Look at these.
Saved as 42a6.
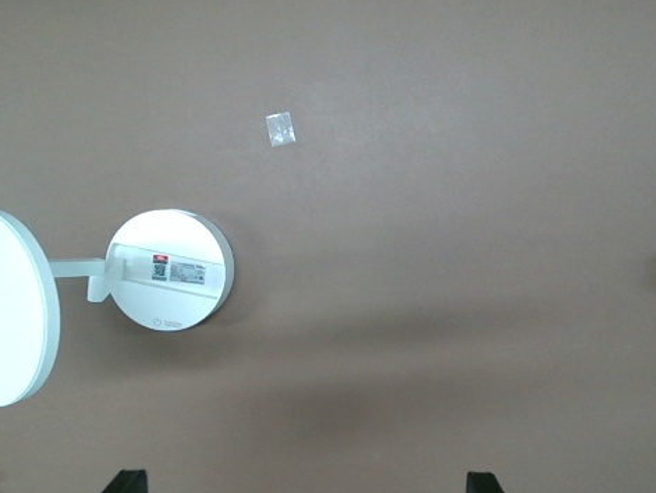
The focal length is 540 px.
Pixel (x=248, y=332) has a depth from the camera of 551 mm.
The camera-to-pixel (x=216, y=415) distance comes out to 559 mm.
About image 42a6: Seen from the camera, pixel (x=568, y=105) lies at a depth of 520 mm.
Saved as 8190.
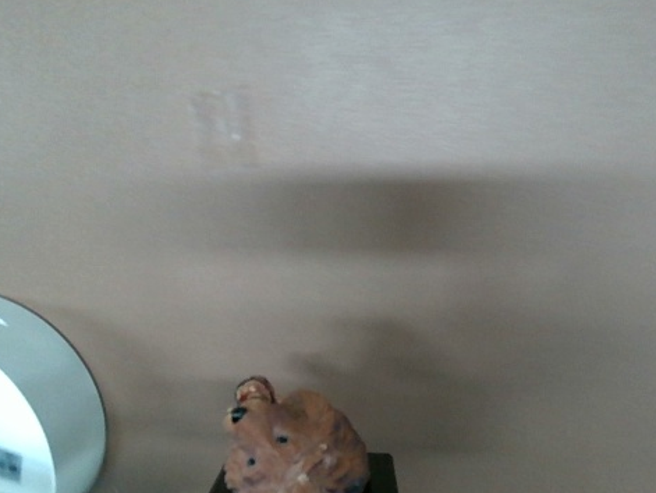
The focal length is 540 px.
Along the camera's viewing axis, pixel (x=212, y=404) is 225 mm out.
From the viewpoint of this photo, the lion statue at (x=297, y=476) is 117 mm away.
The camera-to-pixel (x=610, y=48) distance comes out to 178 mm.
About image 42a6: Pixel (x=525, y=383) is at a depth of 538 mm.
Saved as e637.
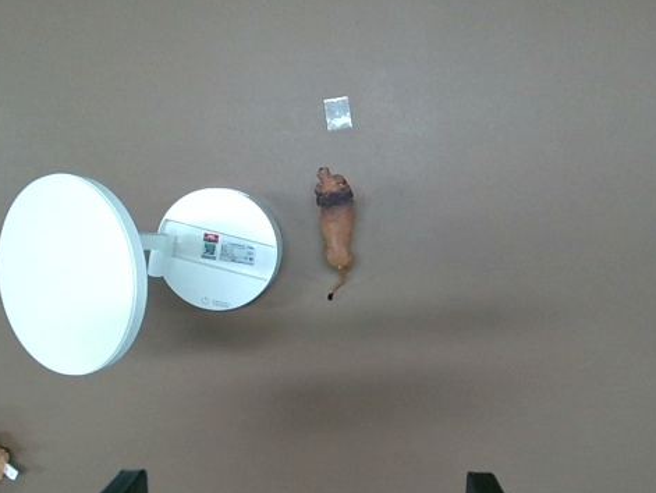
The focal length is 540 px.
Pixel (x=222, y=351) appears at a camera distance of 558 mm.
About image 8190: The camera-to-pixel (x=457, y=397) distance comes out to 210 mm.
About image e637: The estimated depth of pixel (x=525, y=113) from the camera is 523 mm.
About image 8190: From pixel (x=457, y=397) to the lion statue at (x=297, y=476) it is 110 mm.
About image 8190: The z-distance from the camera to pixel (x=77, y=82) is 207 mm.
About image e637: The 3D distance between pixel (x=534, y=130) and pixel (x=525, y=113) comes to 18 mm.
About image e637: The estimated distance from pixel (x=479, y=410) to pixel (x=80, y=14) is 560 mm.
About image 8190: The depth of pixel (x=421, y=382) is 211 mm.
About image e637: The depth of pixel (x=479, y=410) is 547 mm.
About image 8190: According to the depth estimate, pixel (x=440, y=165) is 193 mm from the camera.
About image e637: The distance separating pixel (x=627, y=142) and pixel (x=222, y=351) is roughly 454 mm.
